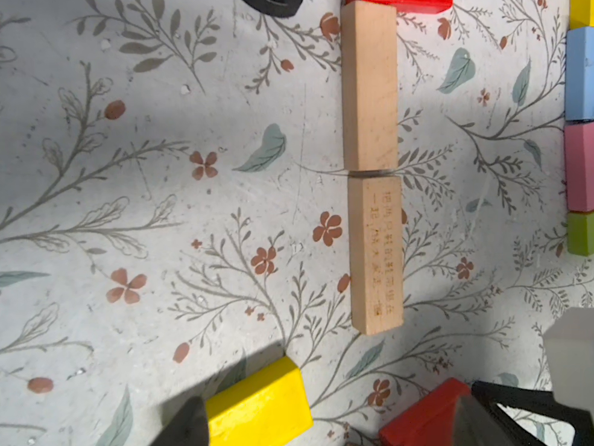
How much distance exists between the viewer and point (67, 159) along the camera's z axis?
0.501ft

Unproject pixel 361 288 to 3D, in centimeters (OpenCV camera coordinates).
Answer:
(3.3, 3.0, 20.6)

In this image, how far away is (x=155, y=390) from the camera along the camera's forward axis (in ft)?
0.587

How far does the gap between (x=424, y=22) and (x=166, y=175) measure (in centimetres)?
15.8

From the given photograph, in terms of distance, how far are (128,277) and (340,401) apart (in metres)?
0.124

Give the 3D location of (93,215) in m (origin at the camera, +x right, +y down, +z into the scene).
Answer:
(-0.076, -0.004, 0.159)

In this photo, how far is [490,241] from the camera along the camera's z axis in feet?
0.849

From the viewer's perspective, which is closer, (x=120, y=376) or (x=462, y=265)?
(x=120, y=376)

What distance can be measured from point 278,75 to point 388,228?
0.089 m

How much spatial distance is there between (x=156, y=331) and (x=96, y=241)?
0.138ft

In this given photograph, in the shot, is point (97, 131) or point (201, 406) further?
point (97, 131)

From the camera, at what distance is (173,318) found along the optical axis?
0.178 meters

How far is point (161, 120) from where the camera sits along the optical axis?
0.539ft

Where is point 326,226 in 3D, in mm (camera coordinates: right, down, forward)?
(16, 1, 204)

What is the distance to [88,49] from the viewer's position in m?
0.150

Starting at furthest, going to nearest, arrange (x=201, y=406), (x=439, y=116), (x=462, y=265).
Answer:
(x=462, y=265), (x=439, y=116), (x=201, y=406)

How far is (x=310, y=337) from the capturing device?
208 mm

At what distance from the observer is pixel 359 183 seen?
196 millimetres

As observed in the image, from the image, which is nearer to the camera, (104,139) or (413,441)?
(104,139)

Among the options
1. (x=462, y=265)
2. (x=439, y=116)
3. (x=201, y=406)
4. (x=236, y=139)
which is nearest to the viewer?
(x=201, y=406)

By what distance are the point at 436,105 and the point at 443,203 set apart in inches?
2.13

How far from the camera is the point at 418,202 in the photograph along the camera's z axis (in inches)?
8.98

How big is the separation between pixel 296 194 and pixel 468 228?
0.400 ft
